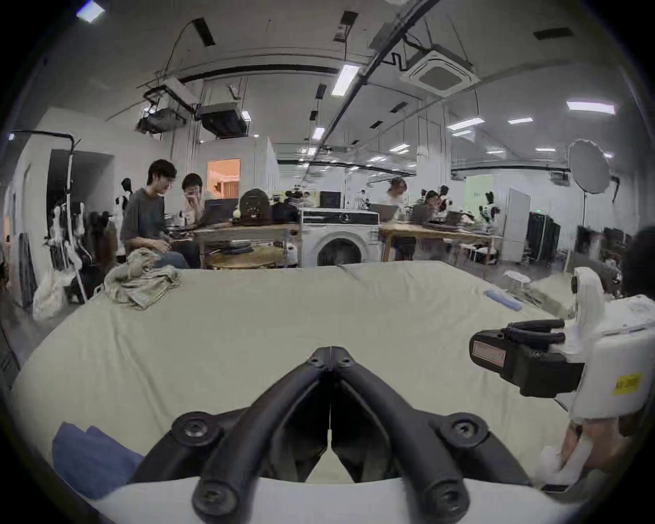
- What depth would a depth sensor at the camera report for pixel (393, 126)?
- 6.37 meters
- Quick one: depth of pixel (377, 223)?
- 1.43 meters
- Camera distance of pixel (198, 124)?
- 4.11 meters
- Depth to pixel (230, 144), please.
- 4.81 meters
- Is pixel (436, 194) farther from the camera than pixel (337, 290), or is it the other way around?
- Pixel (436, 194)
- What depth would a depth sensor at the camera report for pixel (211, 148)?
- 4.64 meters
